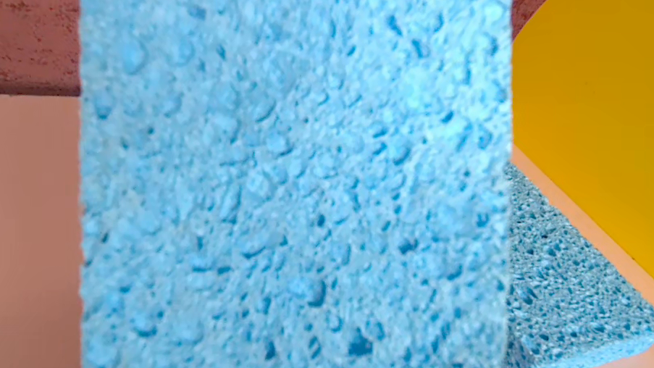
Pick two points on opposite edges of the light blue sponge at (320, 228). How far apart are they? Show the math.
Real size ≈ 7.2 cm
Edges: (83, 228), (507, 228)
Apparent size = 507 − 83 = 424 px
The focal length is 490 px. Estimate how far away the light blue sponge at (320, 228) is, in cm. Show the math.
Depth = focal length × real size / apparent size = 490 × 7.2 / 424 = 8.3 cm
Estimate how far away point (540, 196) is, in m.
0.23
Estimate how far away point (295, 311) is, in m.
0.08
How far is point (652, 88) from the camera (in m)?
0.24
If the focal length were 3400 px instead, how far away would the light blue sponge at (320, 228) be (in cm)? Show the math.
Depth = focal length × real size / apparent size = 3400 × 7.2 / 424 = 57.7 cm
